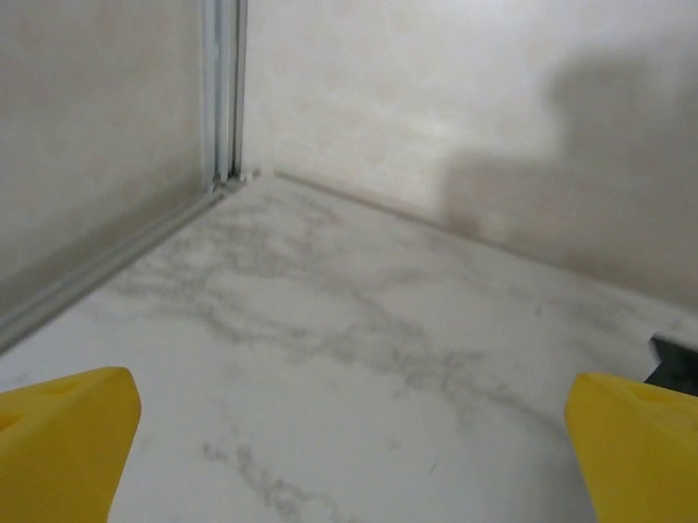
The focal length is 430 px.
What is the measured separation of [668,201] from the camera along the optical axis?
0.40 meters

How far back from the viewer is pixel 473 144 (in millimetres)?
435

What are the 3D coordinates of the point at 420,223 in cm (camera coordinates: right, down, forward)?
(8.6, -4.2, 50.5)

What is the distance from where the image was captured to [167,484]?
21.9 centimetres

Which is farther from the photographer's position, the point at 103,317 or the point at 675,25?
the point at 675,25

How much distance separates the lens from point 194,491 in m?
0.22

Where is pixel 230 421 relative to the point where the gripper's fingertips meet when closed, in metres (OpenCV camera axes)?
(-0.071, 0.067, 0.158)

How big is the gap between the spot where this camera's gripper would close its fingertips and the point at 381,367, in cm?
21.8

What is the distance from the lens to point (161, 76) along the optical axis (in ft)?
1.32

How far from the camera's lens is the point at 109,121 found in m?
0.36

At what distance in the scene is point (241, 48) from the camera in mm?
461

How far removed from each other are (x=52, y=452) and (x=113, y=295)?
279 mm

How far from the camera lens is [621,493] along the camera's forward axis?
77 mm

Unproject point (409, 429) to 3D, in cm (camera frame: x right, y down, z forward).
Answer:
(3.9, 10.8, 26.9)

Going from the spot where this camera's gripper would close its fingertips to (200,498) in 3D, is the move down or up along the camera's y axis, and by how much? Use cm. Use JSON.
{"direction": "down", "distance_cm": 9.2}

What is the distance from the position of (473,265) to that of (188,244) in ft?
0.91

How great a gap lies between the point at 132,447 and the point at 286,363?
0.10 m

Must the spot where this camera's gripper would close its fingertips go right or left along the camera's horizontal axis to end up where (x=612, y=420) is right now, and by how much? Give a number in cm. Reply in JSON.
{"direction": "right", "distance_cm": 4.9}

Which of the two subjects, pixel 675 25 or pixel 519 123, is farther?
pixel 519 123

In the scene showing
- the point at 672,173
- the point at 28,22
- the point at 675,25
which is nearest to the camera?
the point at 28,22

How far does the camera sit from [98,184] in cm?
37.5

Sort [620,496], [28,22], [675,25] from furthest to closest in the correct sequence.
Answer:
[675,25] > [28,22] > [620,496]

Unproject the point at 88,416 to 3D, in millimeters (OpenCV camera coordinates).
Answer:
(-48, 29, 79)

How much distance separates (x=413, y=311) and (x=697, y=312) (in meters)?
0.32

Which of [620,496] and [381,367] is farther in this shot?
[381,367]

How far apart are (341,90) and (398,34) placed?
82 millimetres

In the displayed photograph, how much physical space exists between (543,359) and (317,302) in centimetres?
18.8
